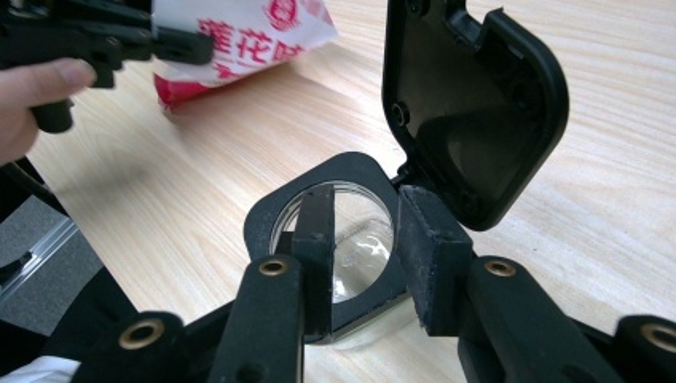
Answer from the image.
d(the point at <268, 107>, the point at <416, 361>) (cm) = 23.5
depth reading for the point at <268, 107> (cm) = 31.4
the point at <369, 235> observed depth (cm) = 23.5
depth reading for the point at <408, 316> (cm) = 20.6
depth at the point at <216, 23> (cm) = 25.0
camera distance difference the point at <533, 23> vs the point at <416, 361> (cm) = 8.4
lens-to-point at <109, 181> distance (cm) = 32.9
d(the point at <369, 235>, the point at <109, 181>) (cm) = 26.0
